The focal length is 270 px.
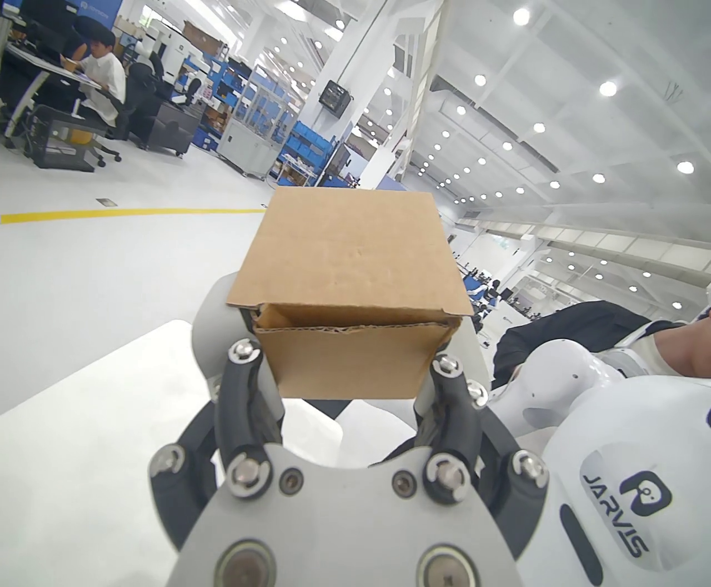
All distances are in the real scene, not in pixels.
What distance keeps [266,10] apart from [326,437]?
318.67 inches

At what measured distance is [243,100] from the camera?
5.11 meters

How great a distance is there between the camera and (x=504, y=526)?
0.06 metres

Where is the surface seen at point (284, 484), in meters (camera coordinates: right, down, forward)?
(-0.015, 0.044, 0.060)

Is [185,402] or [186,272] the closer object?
[185,402]

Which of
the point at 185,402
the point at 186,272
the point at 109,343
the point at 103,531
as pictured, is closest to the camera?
the point at 103,531

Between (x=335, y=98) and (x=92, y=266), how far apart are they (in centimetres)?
589.9

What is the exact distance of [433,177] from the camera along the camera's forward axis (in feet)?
25.64

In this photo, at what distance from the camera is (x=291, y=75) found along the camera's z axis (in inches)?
231.30

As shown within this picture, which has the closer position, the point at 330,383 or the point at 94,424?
the point at 330,383

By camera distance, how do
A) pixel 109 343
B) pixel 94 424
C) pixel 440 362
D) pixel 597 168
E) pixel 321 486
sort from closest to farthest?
pixel 321 486, pixel 440 362, pixel 94 424, pixel 109 343, pixel 597 168

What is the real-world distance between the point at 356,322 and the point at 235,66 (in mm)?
7638

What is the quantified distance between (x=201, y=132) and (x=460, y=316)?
670.1 centimetres

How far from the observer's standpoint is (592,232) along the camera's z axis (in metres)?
6.07

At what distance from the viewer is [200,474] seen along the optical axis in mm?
73

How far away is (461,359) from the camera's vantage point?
98 millimetres

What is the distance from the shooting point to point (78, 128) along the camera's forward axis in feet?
6.40

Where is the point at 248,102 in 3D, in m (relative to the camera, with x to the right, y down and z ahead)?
(-1.981, -3.917, 5.169)

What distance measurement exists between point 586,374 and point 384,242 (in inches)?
16.91

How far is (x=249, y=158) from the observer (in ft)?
17.46

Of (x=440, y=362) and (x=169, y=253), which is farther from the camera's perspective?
(x=169, y=253)

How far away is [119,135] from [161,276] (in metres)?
2.56

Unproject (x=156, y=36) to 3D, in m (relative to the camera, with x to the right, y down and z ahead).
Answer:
(-2.276, -3.119, 2.848)
